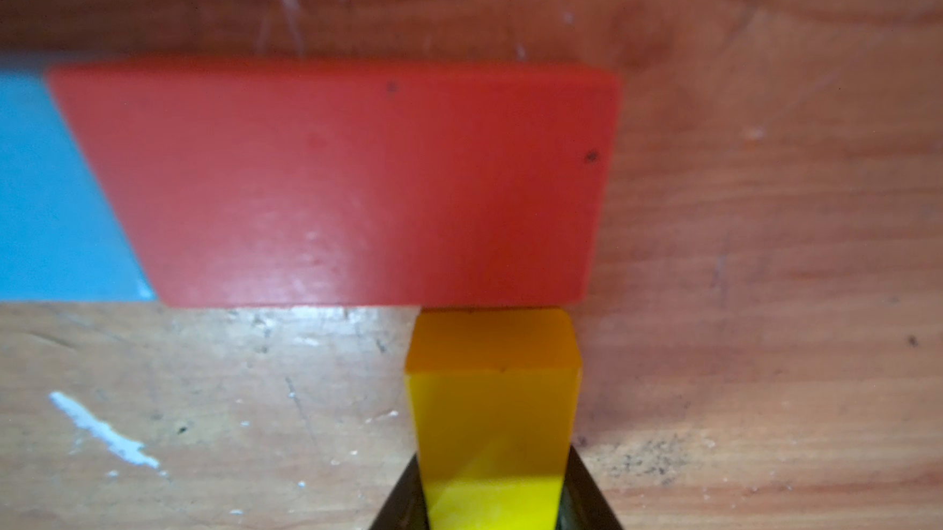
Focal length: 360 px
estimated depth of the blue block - 4.8 centimetres
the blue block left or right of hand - Left
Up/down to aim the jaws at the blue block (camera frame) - Up
